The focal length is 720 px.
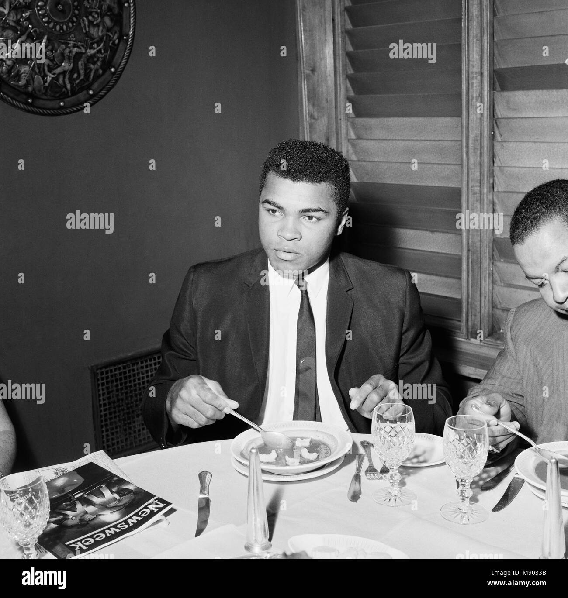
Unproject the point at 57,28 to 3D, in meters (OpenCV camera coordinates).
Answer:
(-0.92, -1.10, 2.94)

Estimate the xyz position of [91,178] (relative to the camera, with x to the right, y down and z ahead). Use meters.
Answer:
(-0.85, -0.53, 3.19)

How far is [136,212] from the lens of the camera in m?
3.37

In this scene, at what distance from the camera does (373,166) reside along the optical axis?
11.0ft

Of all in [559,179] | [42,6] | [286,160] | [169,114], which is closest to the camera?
[559,179]

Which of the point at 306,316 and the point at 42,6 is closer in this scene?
the point at 306,316

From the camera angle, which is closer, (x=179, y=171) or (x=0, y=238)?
(x=0, y=238)

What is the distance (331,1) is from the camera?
11.0 ft

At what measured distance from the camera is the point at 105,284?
3.32m

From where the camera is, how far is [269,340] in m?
2.34

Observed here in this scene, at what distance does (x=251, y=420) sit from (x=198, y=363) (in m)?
0.26

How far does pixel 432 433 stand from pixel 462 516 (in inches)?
34.1

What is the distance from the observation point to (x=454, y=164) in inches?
121

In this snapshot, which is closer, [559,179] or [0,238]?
[559,179]

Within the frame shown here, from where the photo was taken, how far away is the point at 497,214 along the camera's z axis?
2951 millimetres

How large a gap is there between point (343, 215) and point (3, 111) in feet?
4.80

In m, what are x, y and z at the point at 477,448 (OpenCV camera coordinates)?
(0.39, 0.30, 1.45)

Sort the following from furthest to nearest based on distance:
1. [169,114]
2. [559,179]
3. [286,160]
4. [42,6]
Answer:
[169,114] → [42,6] → [286,160] → [559,179]

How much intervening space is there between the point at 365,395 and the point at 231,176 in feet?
6.90

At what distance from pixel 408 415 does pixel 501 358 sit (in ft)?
2.46

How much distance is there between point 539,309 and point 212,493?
1130 mm

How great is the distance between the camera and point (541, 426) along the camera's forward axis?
6.82 feet

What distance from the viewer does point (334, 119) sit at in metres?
3.47
